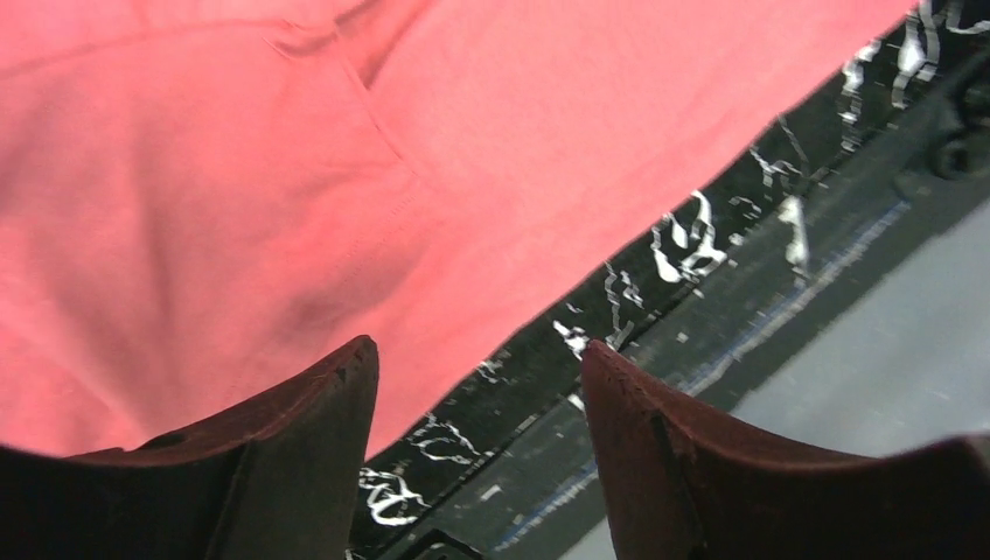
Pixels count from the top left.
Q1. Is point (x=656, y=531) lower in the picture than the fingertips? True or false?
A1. True.

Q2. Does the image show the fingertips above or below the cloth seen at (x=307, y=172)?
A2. Below.

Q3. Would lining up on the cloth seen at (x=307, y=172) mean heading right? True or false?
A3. false

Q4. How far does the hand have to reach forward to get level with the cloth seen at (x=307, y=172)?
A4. 6.4 centimeters forward.

